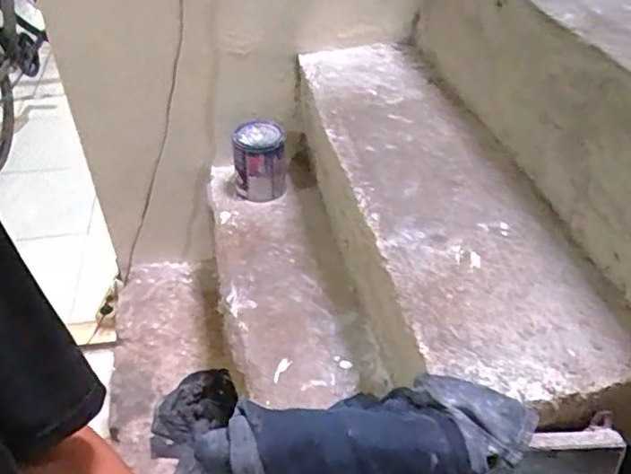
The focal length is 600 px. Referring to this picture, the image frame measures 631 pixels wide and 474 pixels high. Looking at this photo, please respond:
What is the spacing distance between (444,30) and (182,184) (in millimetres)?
641

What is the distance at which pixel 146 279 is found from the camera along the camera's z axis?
1.427 m

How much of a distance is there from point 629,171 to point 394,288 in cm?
29.2

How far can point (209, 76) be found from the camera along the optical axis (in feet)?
3.785

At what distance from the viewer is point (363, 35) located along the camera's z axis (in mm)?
1125

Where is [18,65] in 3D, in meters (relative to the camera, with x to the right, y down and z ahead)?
(-1.089, -0.629, 2.199)

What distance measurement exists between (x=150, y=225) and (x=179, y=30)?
49.0cm

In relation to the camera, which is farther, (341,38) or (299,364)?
(341,38)

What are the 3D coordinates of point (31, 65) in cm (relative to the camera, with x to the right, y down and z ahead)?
(-106.6, -64.2, 225.5)

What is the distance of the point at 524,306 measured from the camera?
2.268 feet

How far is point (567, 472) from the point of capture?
0.653m

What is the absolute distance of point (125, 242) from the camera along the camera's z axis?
4.671 ft

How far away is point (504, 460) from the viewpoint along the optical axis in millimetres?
615

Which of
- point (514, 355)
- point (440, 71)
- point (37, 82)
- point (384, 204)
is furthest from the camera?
point (37, 82)

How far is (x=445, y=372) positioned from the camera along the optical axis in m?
0.658

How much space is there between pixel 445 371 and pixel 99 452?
0.375 m

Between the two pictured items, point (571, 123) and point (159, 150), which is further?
point (159, 150)

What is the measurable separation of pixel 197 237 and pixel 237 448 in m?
0.842

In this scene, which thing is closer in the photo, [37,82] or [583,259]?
[583,259]

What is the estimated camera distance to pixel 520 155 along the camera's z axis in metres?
0.874

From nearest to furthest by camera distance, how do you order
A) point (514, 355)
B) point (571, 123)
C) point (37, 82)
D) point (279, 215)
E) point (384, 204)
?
point (514, 355) → point (571, 123) → point (384, 204) → point (279, 215) → point (37, 82)

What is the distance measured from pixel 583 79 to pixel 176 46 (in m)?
0.730

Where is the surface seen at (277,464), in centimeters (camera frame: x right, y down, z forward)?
(-3.9, 23.0, 60.7)
